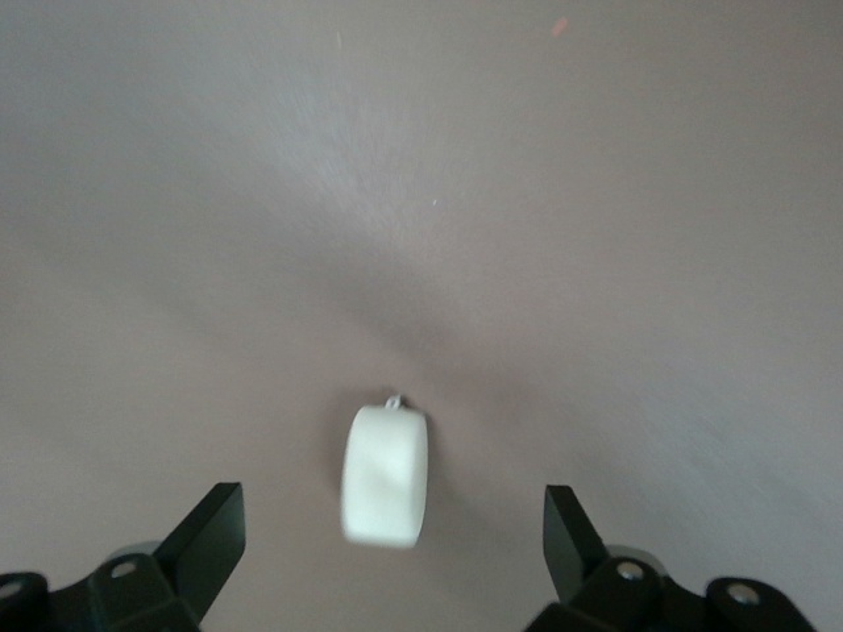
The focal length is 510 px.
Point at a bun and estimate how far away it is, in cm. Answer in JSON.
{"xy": [386, 474], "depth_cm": 22.8}
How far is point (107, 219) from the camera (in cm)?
26.0
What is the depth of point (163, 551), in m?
0.115
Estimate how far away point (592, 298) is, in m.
0.240
